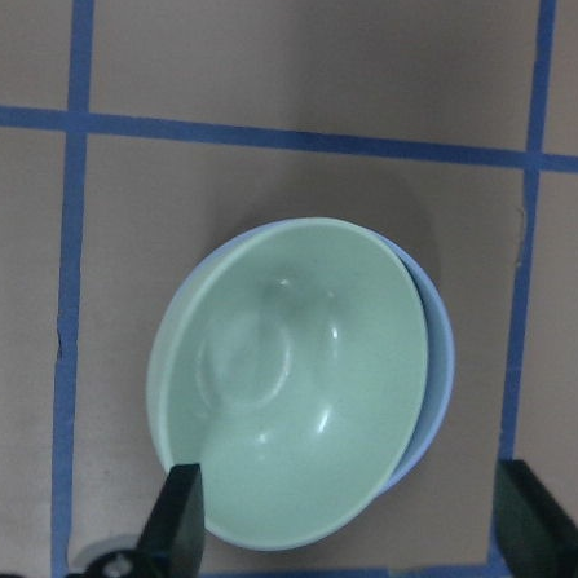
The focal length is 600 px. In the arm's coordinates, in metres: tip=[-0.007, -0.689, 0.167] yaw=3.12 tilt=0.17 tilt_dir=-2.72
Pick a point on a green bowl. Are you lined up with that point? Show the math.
Green bowl: at (286, 374)
Spot straight below the gripper: (280, 369)
Offset right in the picture: about 0.003 m
Offset up in the picture: about -0.003 m
Picture right, in the arm's axes = (cos(yaw), sin(yaw)) = (cos(3.12), sin(3.12)) = (-1.000, 0.022)
Picture up, in the arm's axes = (-sin(yaw), cos(yaw)) = (-0.022, -1.000)
Move = offset right * picture right + offset up * picture up = 0.003 * (-1.000, 0.022) + (-0.003) * (-0.022, -1.000) = (-0.003, 0.003) m
Target = tip + move = (-0.007, -0.689) + (-0.003, 0.003) = (-0.010, -0.686) m
Length of the move = sqrt((-0.003)^2 + 0.003^2) = 0.004 m
Lined up (within 0.02 m)? 0.004 < 0.02, so yes
